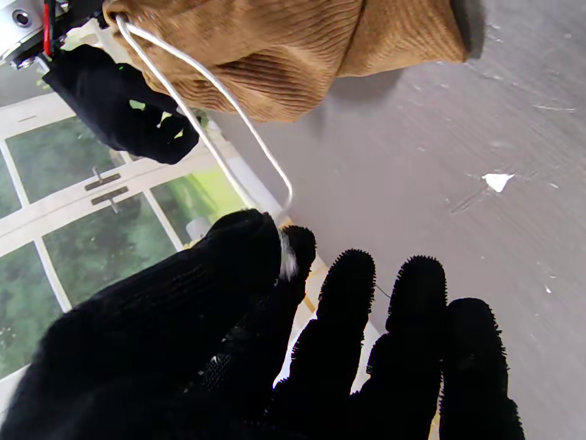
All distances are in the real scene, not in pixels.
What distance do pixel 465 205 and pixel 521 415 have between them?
231mm

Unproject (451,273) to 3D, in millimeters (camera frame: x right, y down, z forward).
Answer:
(140, 48, 300)

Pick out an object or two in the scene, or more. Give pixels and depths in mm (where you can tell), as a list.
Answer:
- small white scrap [497,181]: 212 mm
- drawstring [226,170]
- bag [275,55]: 203 mm

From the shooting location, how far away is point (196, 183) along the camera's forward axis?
0.661 metres

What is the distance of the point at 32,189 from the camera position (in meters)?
0.635

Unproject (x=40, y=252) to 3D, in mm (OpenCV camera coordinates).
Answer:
(-448, 57, 569)

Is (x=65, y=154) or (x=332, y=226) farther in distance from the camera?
(x=65, y=154)

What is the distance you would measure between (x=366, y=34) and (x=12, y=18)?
27.4cm

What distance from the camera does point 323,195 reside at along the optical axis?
0.460 meters

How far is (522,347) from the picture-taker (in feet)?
0.884

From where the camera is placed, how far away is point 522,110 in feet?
0.582

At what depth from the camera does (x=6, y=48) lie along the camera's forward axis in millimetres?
268

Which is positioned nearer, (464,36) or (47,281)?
(464,36)

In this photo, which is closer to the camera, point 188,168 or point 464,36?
point 464,36

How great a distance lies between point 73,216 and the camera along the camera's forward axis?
60.6cm

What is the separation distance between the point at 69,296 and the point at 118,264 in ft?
0.303

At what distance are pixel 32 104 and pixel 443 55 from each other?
91.5 centimetres

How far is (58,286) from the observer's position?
0.547 meters
